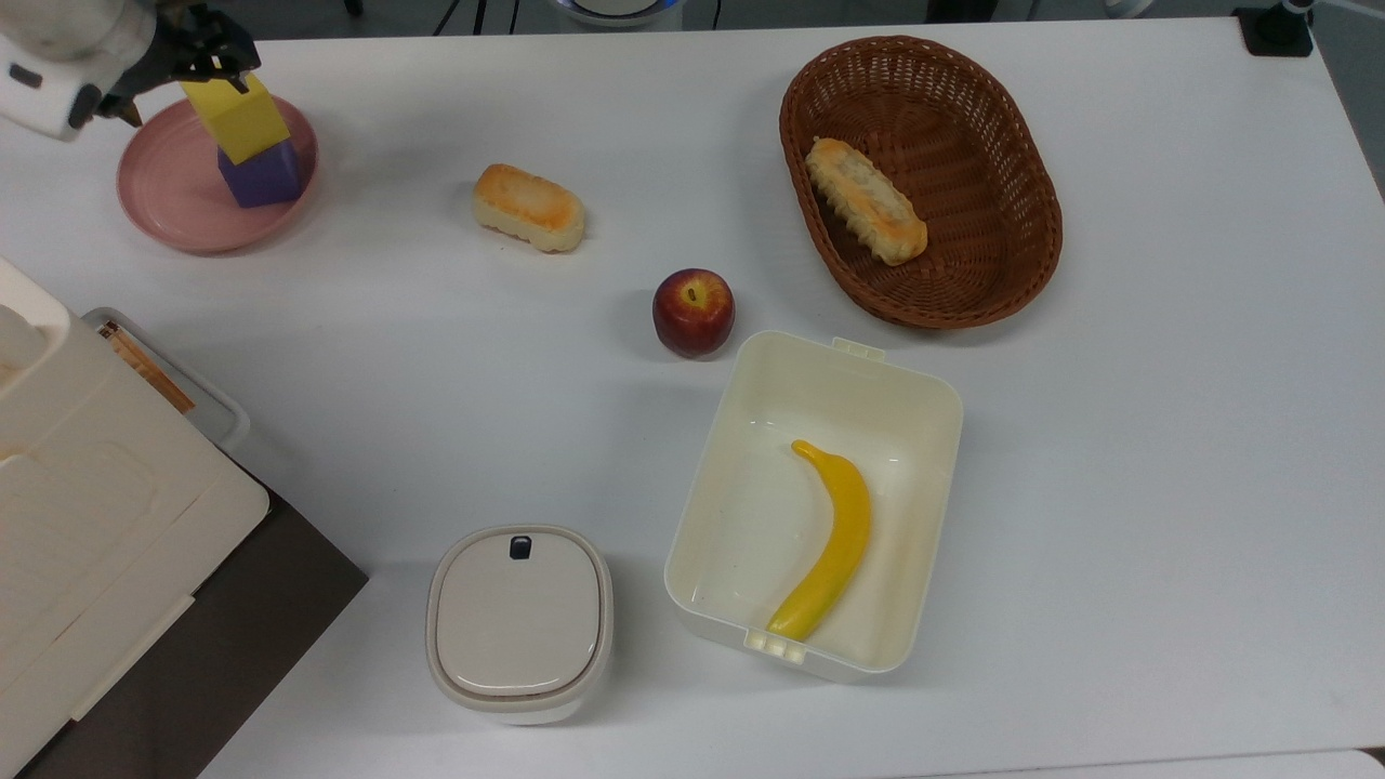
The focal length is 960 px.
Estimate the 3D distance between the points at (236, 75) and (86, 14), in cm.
19.8
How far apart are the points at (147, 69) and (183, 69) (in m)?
0.061
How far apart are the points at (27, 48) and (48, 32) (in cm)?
2.5
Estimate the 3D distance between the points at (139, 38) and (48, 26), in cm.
7.1
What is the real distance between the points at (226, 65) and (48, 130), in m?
0.179
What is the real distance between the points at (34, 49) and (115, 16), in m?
0.052
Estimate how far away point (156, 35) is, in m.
0.679
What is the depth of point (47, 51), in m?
0.603
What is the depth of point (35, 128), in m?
0.630
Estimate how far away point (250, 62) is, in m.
0.777
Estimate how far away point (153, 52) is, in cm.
68.0
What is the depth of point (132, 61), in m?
0.654
